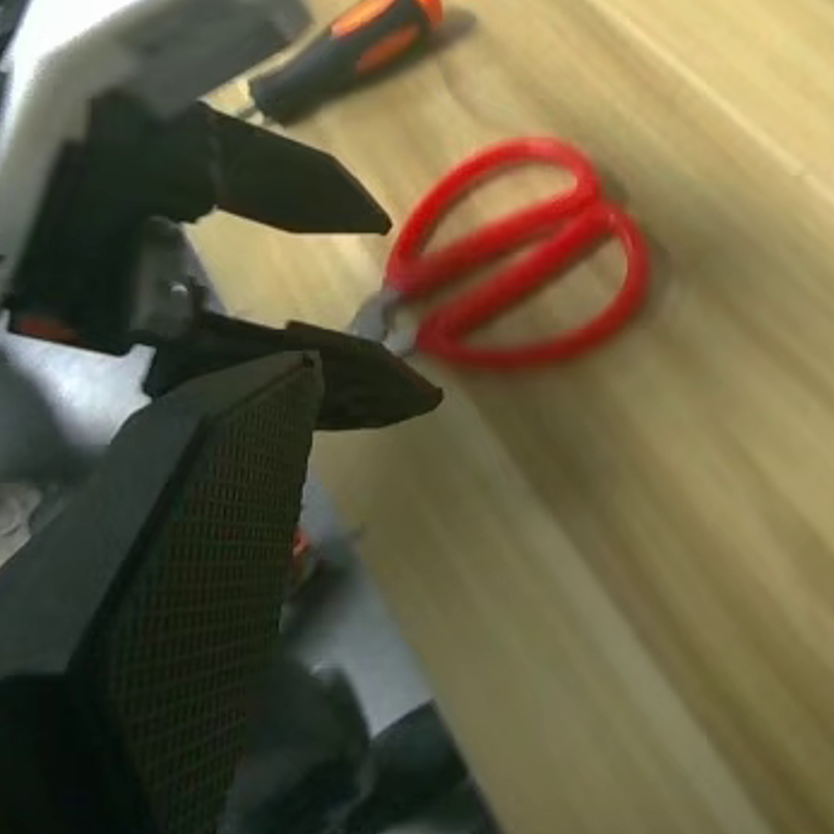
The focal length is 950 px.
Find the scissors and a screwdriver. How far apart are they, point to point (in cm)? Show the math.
Scissors: pixel (561, 229), depth ≈ 33.2 cm
Screwdriver: pixel (395, 20), depth ≈ 37.9 cm
Difference across the image ≈ 10.8 cm
Depth difference = 37.9 − 33.2 = 4.7 cm
Total distance = √(difference across the image² + depth difference²) = √(10.8² + 4.7²) = 11.8 cm
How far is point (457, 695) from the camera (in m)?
0.254
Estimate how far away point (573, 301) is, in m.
0.314
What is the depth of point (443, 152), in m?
0.363
